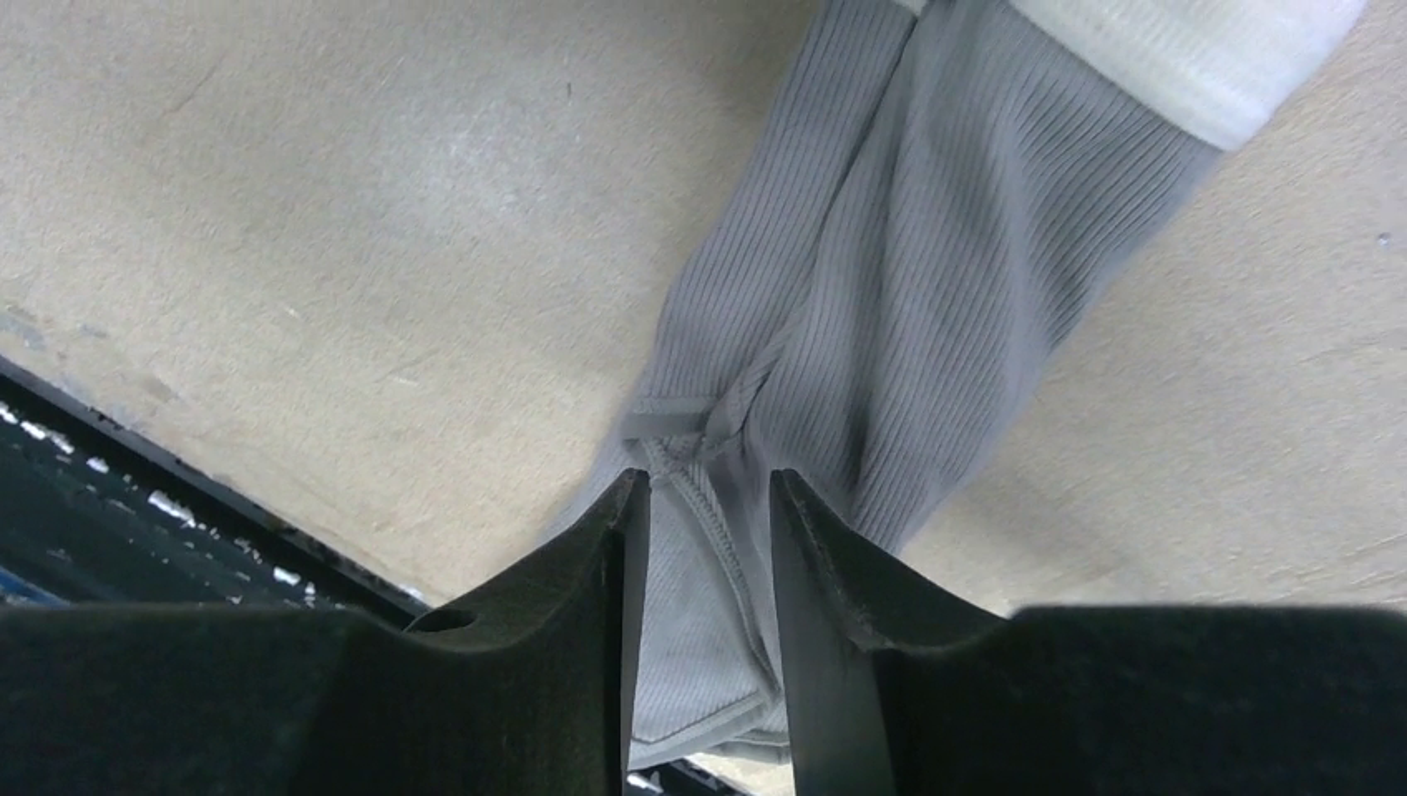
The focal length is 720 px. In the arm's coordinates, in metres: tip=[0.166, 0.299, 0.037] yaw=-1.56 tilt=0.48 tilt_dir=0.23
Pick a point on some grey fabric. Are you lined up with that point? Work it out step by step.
Grey fabric: pixel (964, 181)
Spot straight below the gripper: (721, 435)
Error right in the picture: about 0.046 m
Error up in the picture: about 0.060 m
Picture right, in the arm's axes = (cos(yaw), sin(yaw)) = (cos(-1.56), sin(-1.56)) = (0.011, -1.000)
Picture up, in the arm's axes = (-sin(yaw), cos(yaw)) = (1.000, 0.011)
Move = error right * picture right + error up * picture up = 0.046 * (0.011, -1.000) + 0.060 * (1.000, 0.011) = (0.061, -0.045) m
New position = tip + move = (0.166, 0.299) + (0.061, -0.045) = (0.227, 0.254) m
Distance to move = sqrt(0.061^2 + (-0.045)^2) = 0.076 m
Lined up (within 0.02 m)? 0.076 >= 0.02, so no
